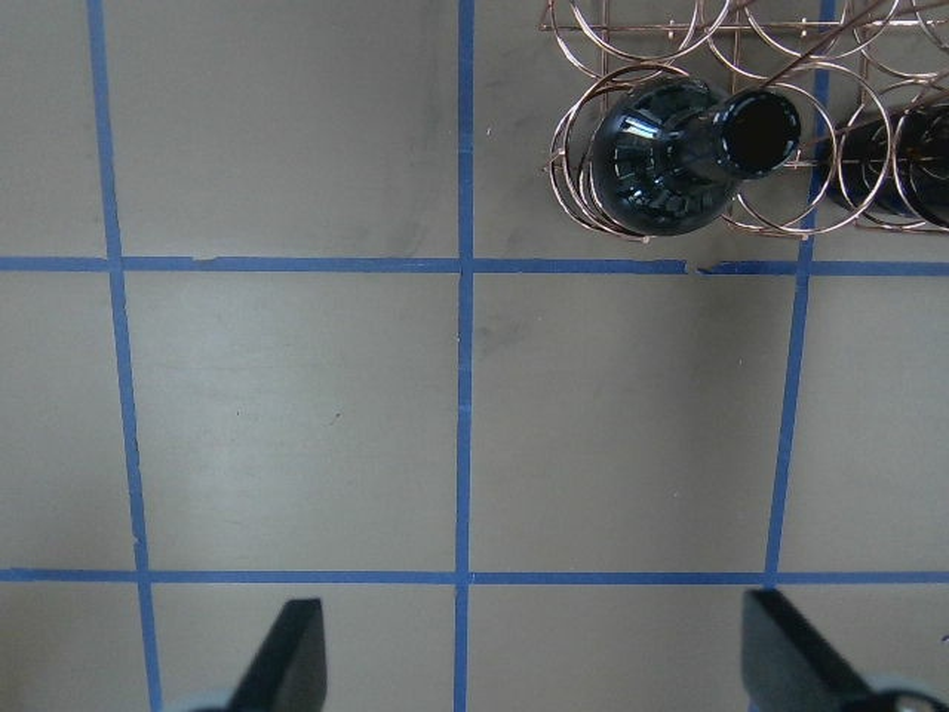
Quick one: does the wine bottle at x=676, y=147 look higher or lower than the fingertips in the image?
Higher.
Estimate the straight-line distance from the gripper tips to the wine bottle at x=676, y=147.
18.8 centimetres.
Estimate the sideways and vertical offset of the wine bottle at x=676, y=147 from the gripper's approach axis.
Right 6.5 centimetres / up 13.0 centimetres.
